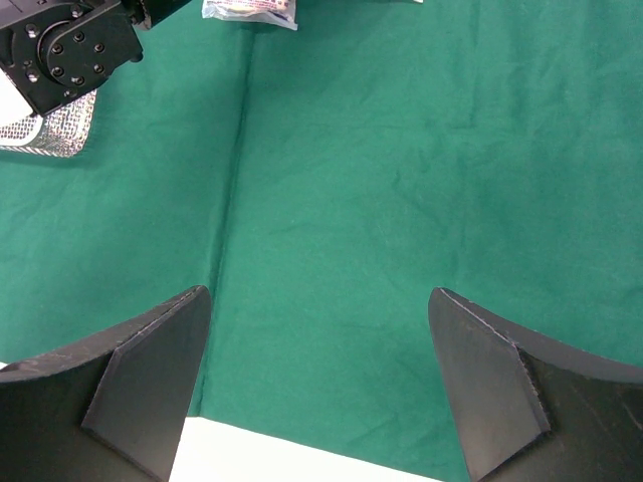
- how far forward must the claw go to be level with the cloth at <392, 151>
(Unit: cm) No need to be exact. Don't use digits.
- Twenty-one centimetres
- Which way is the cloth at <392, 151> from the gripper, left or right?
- Right
